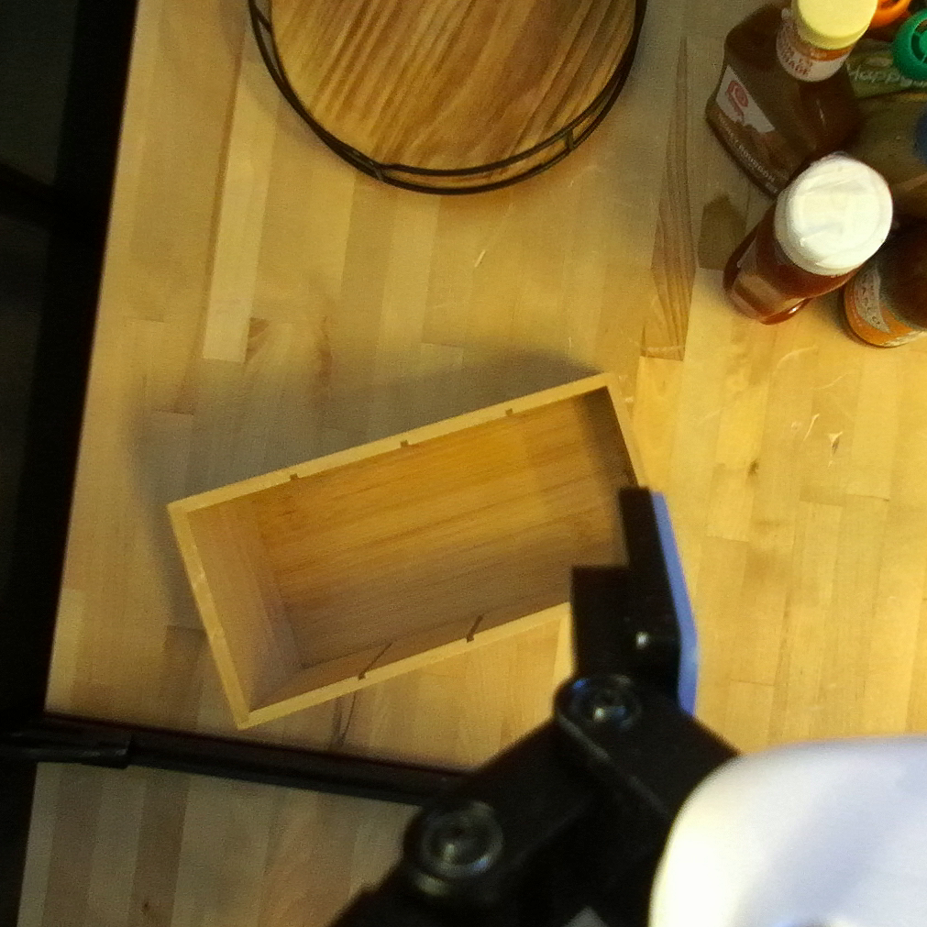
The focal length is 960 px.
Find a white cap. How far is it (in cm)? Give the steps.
Position in the image: (834, 203)
Opposite edges: (791, 259), (877, 173)
Span in the image = sqrt((877 - 791)**2 + (259 - 173)**2) = 122 px
Actual span ~ 5.8 cm
Distance from the camera = focal length * actual span / span in the image = 960 * 5.8 / 122 = 45.6 cm
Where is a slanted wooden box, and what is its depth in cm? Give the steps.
Position in the image: (376, 557)
Opposite edges: (201, 617), (638, 481)
Span in the image = sqrt((638 - 201)**2 + (617 - 481)**2) = 458 px
Actual span ~ 26.8 cm
Distance from the camera = focal length * actual span / span in the image = 960 * 26.8 / 458 = 56.2 cm
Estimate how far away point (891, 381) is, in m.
0.61
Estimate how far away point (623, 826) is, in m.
0.10
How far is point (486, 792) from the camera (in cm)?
10.0
